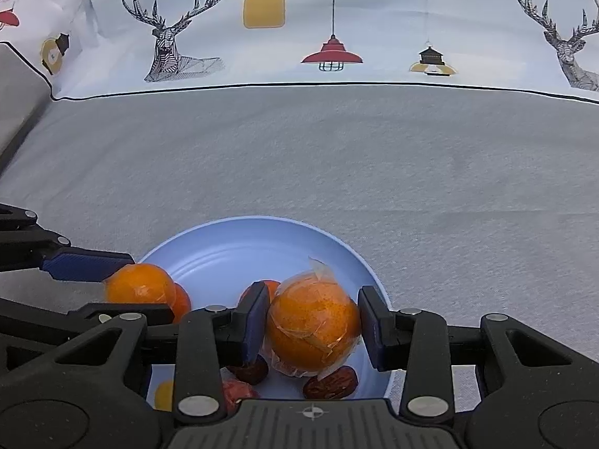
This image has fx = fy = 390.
(1) If this photo were placed immediately to the right of another photo, would the grey cloth seen at <582, 220> be closer to the join than to this photo's outer edge?
Solution: no
(2) If arms enter from the left and right edges of the photo and the nearer arm always does the grasp, should the left arm take the grey cloth seen at <582, 220>?
Solution: no
